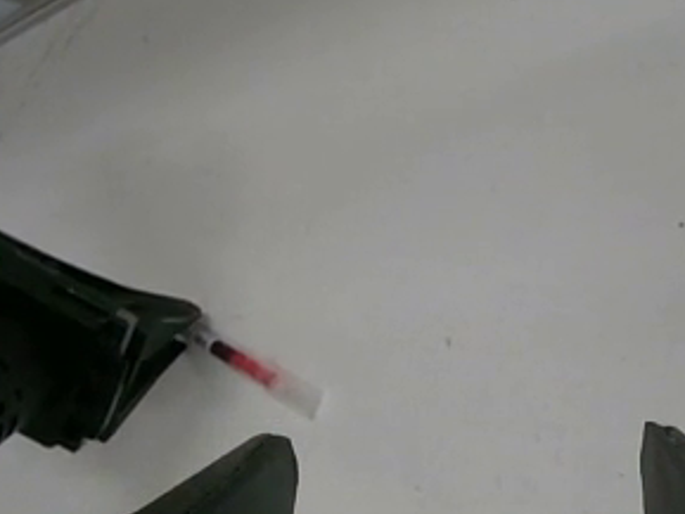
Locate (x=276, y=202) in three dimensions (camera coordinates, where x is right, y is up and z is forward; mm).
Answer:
(-34, 29, 530)

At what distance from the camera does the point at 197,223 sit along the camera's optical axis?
0.572 metres

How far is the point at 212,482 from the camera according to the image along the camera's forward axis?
12.1 centimetres

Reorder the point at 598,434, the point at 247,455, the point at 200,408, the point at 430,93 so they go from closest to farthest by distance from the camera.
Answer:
the point at 247,455, the point at 598,434, the point at 430,93, the point at 200,408

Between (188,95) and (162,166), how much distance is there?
4.7cm

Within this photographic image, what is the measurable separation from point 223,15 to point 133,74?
0.288ft

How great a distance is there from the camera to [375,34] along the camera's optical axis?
512 mm

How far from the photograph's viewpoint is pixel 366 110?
500mm

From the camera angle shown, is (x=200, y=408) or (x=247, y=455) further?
(x=200, y=408)

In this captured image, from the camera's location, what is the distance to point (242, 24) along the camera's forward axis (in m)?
0.593

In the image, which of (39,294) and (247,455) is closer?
(247,455)

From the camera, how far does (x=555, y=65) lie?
0.424m

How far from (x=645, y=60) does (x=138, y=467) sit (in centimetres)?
35.6

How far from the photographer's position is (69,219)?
0.668 metres

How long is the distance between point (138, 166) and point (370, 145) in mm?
198

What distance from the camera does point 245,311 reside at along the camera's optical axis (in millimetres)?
524

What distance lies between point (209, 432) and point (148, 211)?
0.159 metres

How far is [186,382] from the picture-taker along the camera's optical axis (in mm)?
543

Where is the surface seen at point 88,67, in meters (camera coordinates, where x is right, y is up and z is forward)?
(-0.174, 0.131, 0.706)

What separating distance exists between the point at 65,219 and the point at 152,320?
0.769 feet

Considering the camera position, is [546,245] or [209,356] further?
[209,356]

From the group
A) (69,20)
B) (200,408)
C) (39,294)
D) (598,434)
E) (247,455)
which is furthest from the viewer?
(69,20)

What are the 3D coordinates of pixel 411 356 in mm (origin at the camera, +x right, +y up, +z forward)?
(33, -47, 438)
